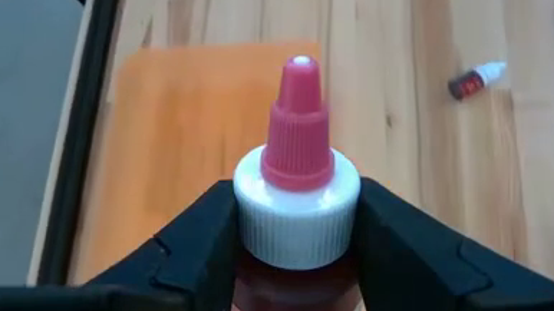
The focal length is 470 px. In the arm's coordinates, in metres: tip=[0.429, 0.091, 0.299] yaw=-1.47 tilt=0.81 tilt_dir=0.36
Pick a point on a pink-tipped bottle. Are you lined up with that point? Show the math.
Pink-tipped bottle: at (296, 176)
Spot straight below the gripper: (298, 203)
Error right in the image ≈ 0.003 m
Error up in the image ≈ 0.001 m
Image right, in the arm's axes = (cos(yaw), sin(yaw)) = (cos(-1.47), sin(-1.47)) = (0.101, -0.995)
Image up, in the arm's axes = (-sin(yaw), cos(yaw)) = (0.995, 0.101)
Move = error right × image right + error up × image up = 0.003 × (0.101, -0.995) + 0.001 × (0.995, 0.101) = (0.001, -0.003) m
Goal = tip + move = (0.429, 0.091) + (0.001, -0.003) = (0.430, 0.088) m
Length of the move = √(0.001² + (-0.003)²) = 0.003 m
Lined up (within 0.02 m)? 0.003 < 0.02, so yes
